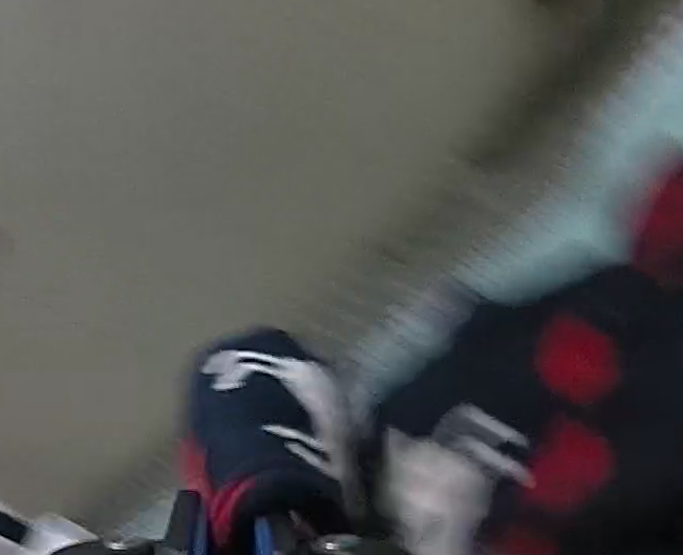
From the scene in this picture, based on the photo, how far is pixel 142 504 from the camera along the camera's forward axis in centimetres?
66.3

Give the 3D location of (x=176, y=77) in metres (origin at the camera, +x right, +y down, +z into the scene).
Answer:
(-0.090, -0.114, 0.422)

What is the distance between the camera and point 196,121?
0.438m

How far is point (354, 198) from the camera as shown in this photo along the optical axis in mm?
451

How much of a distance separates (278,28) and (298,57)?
0.019m

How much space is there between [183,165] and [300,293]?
0.112 meters

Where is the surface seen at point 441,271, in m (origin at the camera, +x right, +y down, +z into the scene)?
(0.060, -0.004, 0.469)

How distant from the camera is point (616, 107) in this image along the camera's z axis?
38.0 cm

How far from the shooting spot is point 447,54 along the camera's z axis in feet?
1.272

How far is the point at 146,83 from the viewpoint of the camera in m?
0.427

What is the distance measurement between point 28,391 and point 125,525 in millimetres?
174

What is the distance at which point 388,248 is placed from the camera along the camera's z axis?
467mm

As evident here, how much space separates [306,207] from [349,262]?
45 millimetres

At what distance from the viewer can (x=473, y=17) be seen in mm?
374

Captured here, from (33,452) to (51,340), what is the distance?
146 millimetres

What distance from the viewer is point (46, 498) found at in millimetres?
682

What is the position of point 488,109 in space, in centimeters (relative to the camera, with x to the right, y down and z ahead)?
(7.9, -8.9, 40.1)

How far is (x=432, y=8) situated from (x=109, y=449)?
448 millimetres
